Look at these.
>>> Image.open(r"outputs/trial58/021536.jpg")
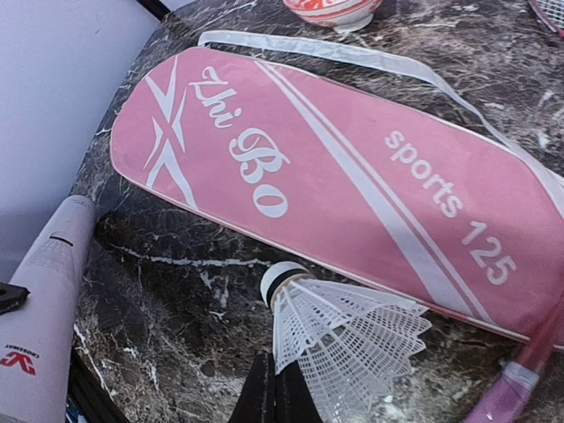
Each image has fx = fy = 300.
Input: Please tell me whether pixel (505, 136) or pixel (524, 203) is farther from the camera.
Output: pixel (505, 136)
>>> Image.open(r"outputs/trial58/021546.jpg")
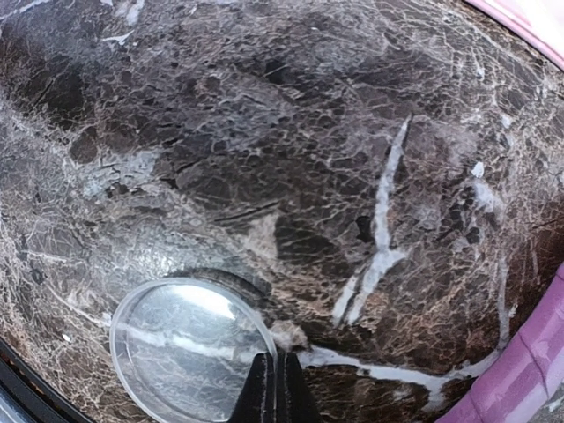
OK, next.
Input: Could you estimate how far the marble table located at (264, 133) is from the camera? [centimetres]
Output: 9.8 cm
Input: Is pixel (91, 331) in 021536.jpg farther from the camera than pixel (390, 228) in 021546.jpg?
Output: yes
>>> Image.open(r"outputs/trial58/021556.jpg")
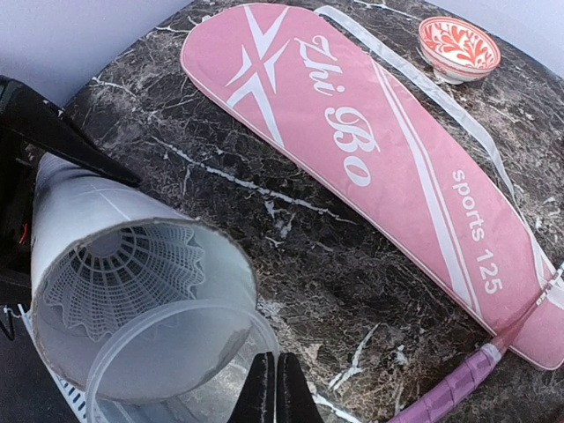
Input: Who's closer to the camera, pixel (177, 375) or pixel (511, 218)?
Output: pixel (177, 375)
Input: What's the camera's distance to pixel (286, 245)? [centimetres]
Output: 28.6 cm
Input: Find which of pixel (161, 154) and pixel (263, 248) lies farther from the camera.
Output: pixel (161, 154)
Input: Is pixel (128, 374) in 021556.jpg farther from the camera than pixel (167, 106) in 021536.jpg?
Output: no
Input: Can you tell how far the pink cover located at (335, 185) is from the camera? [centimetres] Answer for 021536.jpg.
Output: 22.1 cm
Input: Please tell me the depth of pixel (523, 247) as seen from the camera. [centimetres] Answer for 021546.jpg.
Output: 8.5 cm
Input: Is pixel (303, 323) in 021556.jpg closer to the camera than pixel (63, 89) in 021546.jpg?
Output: no
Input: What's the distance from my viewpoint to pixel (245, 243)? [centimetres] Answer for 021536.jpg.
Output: 26.0 cm
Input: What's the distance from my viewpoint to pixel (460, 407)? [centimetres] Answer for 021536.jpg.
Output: 13.6 cm
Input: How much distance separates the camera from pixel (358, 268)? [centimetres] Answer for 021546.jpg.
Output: 9.4 cm
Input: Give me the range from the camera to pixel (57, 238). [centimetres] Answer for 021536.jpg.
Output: 24.2 cm
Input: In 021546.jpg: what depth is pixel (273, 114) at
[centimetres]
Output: 9.7 cm
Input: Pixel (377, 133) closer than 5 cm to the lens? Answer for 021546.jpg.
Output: no
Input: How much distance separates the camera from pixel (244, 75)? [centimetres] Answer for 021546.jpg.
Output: 9.9 cm
